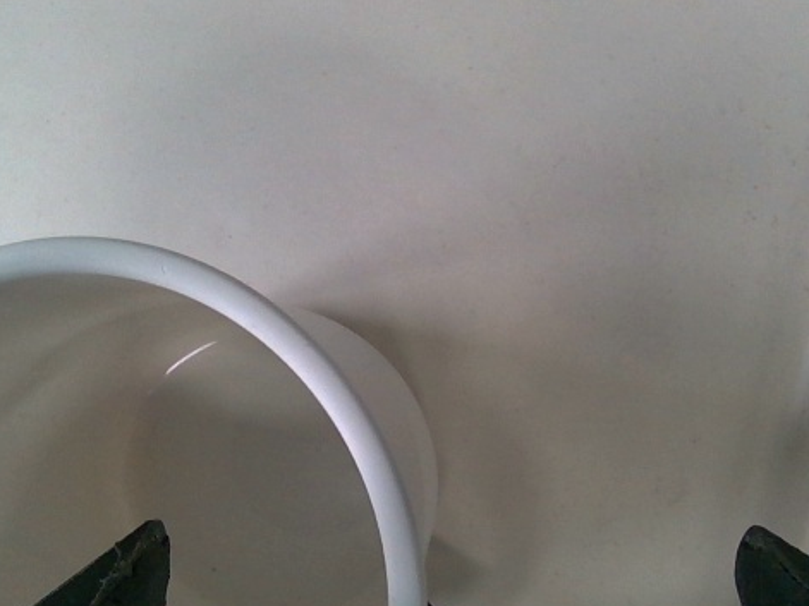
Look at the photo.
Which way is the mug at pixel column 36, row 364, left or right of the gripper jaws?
Left
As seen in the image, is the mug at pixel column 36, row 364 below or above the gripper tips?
Above
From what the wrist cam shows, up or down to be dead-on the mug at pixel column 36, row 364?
Up
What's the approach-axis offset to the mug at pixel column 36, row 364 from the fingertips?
~3.3 centimetres
